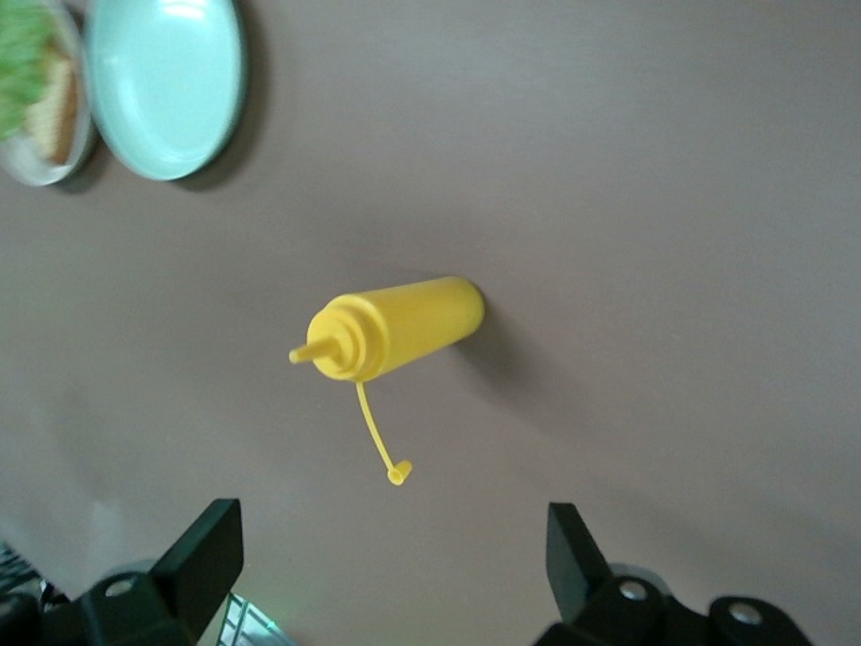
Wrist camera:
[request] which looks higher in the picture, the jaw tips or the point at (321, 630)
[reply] The jaw tips.
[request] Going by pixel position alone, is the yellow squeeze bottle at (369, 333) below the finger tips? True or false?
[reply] False.
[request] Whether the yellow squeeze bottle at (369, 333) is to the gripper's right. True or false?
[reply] False.
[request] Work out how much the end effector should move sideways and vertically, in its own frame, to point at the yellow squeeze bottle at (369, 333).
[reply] 0.021 metres left; 0.044 metres up.
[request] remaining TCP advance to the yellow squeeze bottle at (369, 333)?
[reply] 0.106 metres.
